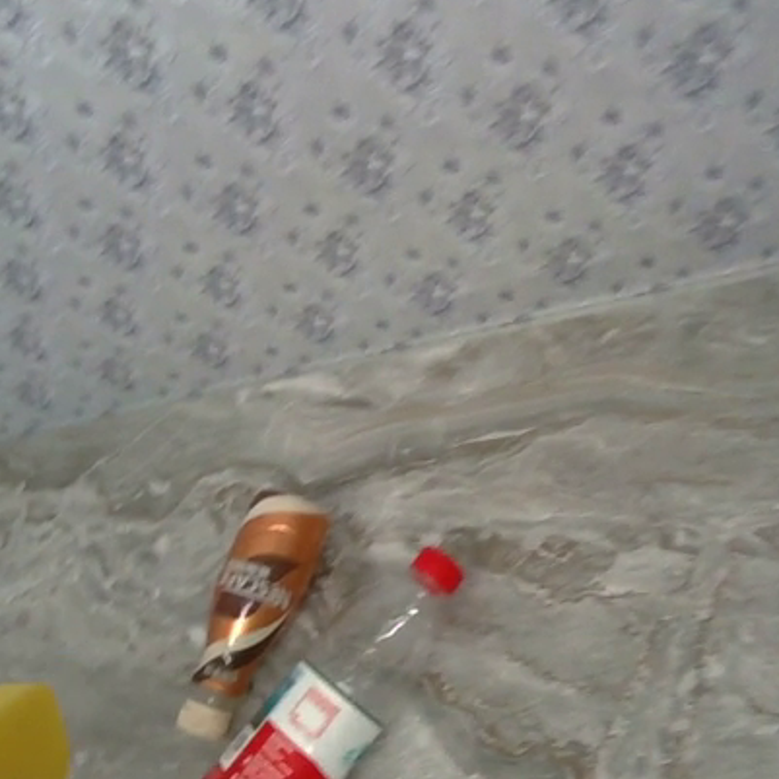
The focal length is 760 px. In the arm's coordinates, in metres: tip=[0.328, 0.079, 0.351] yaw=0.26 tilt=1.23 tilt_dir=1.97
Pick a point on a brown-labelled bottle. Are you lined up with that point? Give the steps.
Brown-labelled bottle: at (263, 585)
Going straight down, the gripper lands: below the image
Offset right in the image ≈ -0.233 m
Offset up in the image ≈ 0.231 m
Image right, in the arm's axes = (cos(yaw), sin(yaw)) = (cos(0.26), sin(0.26)) = (0.966, 0.257)
Image up, in the arm's axes = (-sin(yaw), cos(yaw)) = (-0.257, 0.966)
Move = offset right * image right + offset up * image up = -0.233 * (0.966, 0.257) + 0.231 * (-0.257, 0.966) = (-0.284, 0.163) m
Target = tip + move = (0.328, 0.079) + (-0.284, 0.163) = (0.044, 0.242) m
Distance to move = sqrt((-0.284)^2 + 0.163^2) = 0.327 m
Lined up (within 0.02 m)? 0.327 >= 0.02, so no
